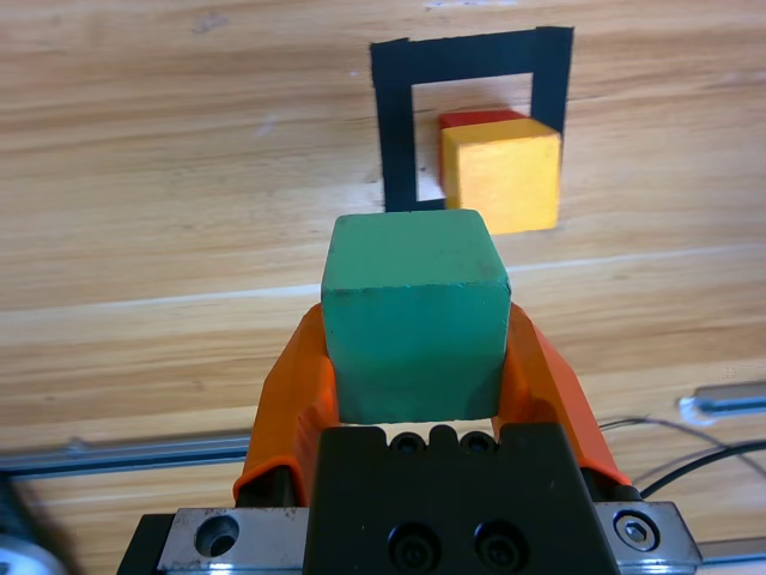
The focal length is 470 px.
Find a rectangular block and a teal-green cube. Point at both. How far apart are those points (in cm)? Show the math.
Rectangular block: at (503, 180), depth ≈ 18.7 cm
Teal-green cube: at (413, 314), depth ≈ 10.7 cm
Offset across the image ≈ 6.4 cm
Depth offset = 18.7 - 10.7 = 8.0 cm
Total distance = sqrt(offset across the image^2 + depth offset^2) = sqrt(6.4^2 + 8.0^2) = 10.2 cm
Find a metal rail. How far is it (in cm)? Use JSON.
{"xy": [119, 455], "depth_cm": 33.3}
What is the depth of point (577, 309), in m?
0.311
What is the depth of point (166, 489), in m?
0.371
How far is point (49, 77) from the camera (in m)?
0.233
